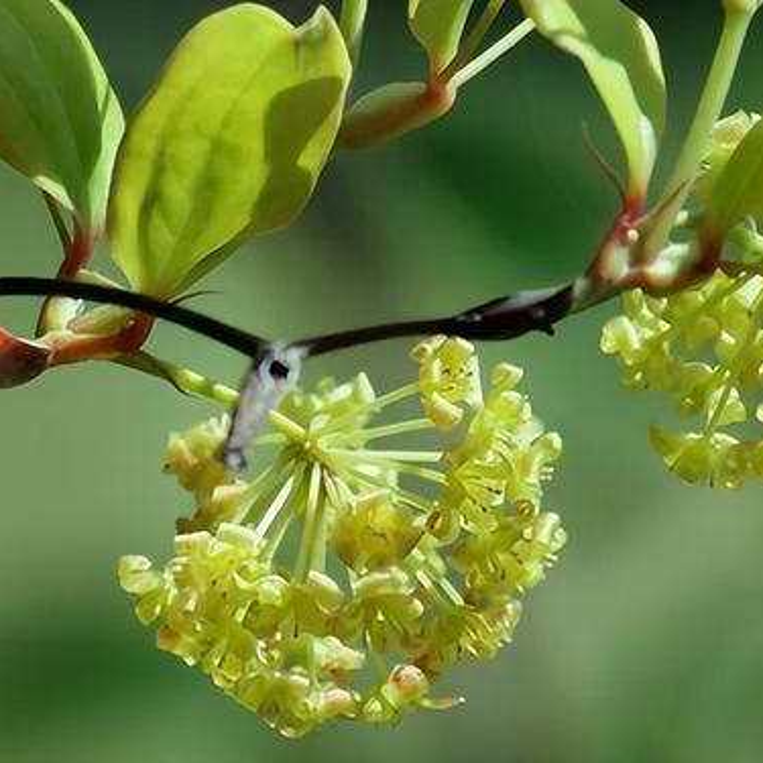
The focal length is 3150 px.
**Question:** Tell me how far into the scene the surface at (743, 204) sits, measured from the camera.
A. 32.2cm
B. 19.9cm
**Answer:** B.

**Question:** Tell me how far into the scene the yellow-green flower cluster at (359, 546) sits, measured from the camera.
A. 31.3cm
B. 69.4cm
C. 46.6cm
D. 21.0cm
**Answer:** D.

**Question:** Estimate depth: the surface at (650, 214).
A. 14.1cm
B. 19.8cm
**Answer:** B.

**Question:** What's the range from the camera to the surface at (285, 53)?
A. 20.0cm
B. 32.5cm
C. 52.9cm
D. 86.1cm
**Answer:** A.

